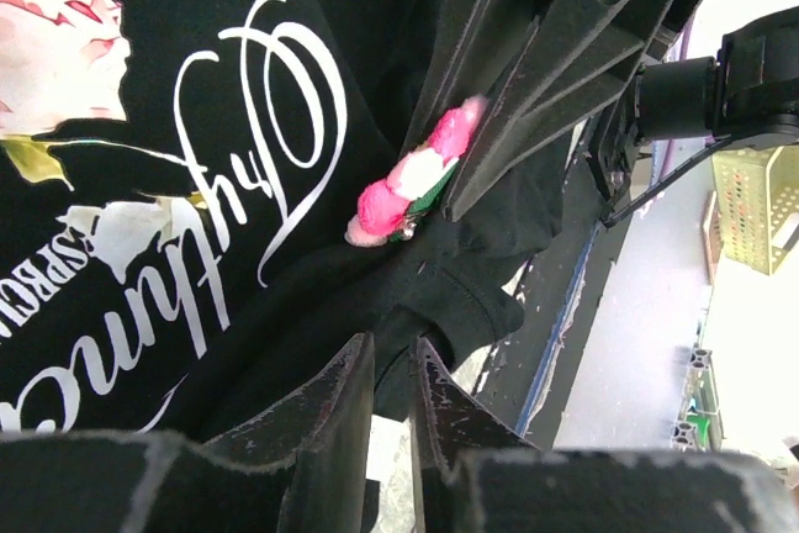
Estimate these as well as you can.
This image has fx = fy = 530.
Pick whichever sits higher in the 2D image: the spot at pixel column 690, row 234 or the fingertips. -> In the 2D image, the spot at pixel column 690, row 234 appears higher than the fingertips.
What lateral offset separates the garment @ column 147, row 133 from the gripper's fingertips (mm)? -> The lateral shift required before the jaws line up with the garment @ column 147, row 133 is 68 millimetres to the left.
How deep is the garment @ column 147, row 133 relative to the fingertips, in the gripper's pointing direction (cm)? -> The approach-axis offset between the TCP and the garment @ column 147, row 133 is 4.4 centimetres.
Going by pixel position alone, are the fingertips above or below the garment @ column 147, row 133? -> In the photo, the fingertips are below the garment @ column 147, row 133.
